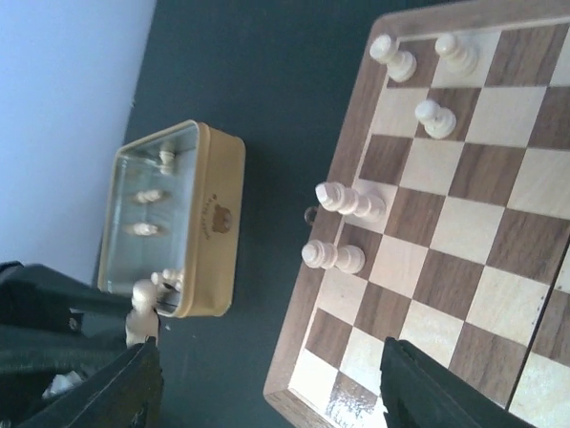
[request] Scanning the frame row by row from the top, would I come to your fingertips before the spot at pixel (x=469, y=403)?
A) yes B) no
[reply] A)
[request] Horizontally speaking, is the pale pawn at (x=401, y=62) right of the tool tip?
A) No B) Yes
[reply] B)
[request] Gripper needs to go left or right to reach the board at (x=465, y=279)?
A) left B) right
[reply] B)
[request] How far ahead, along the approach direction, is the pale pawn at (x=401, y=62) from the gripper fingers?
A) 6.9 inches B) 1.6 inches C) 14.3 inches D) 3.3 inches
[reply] A)
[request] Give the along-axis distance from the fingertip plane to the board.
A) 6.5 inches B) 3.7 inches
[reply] B)
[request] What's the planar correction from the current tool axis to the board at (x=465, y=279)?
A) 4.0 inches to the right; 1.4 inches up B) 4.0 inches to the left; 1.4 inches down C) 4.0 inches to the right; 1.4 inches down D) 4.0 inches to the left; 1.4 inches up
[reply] C)
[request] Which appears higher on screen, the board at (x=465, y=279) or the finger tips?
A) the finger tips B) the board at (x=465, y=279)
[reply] B)
